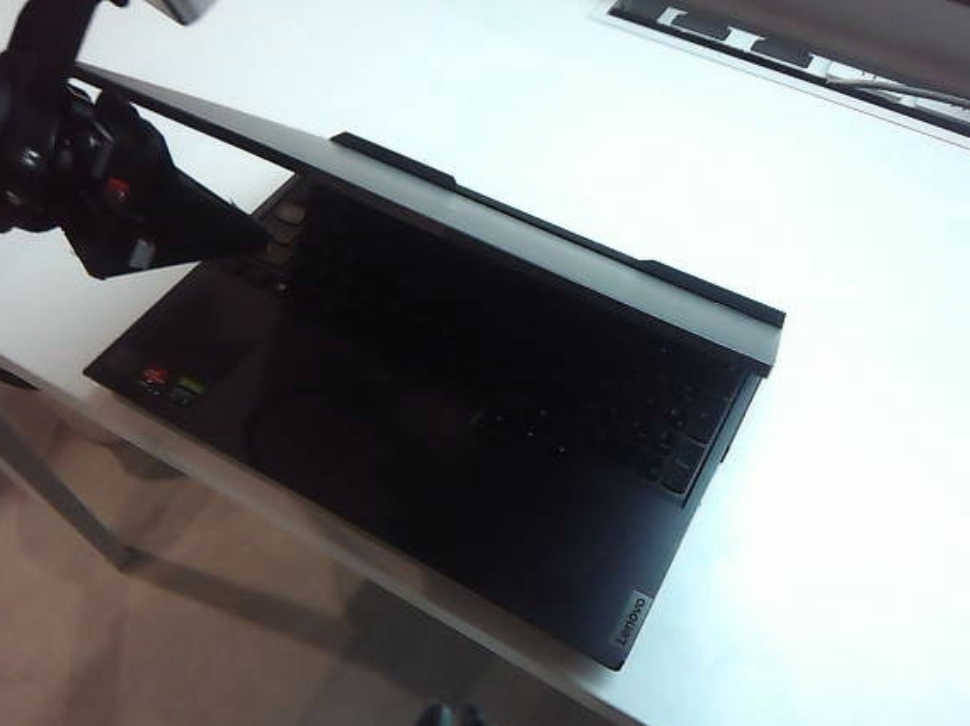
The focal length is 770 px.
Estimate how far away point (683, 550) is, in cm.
43.2
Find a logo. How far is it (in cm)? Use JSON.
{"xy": [637, 607], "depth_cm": 39.4}
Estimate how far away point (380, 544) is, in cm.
42.4
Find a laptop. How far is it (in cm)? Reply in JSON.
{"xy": [516, 398], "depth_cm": 46.3}
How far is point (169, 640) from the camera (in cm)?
112.7
